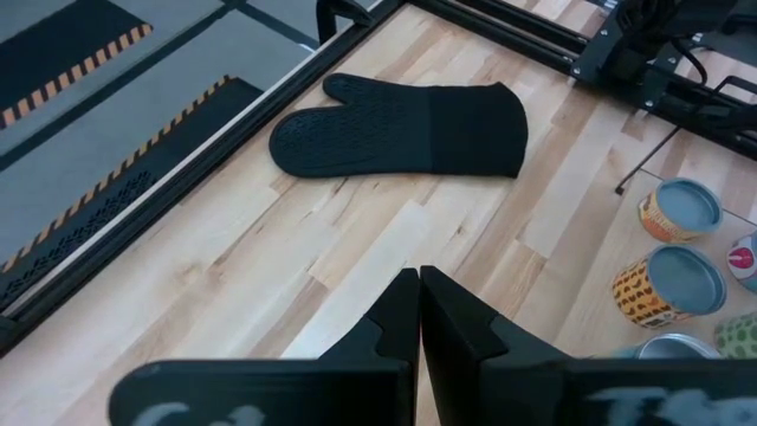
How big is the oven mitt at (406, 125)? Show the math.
Real size ≈ 33.3 cm
Edge pixels: (277, 125), (526, 125)
Apparent size = 526 − 277 = 249 px
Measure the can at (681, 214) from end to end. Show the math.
Real size ≈ 6.4 cm
Edge pixels: (666, 181), (692, 239)
Apparent size = √((692 − 666)² + (239 − 181)²) = 64 px
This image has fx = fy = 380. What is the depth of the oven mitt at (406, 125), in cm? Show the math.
Depth = focal length × real size / apparent size = 380 × 33.3 / 249 = 50.8 cm
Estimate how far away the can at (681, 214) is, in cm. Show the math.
Depth = focal length × real size / apparent size = 380 × 6.4 / 64 = 38.0 cm
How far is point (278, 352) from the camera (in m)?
0.396
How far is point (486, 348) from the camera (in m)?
0.061
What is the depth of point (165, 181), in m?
0.475
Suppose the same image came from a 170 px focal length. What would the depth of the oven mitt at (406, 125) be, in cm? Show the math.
Depth = focal length × real size / apparent size = 170 × 33.3 / 249 = 22.7 cm
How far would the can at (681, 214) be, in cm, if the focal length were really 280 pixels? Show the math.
Depth = focal length × real size / apparent size = 280 × 6.4 / 64 = 28.0 cm
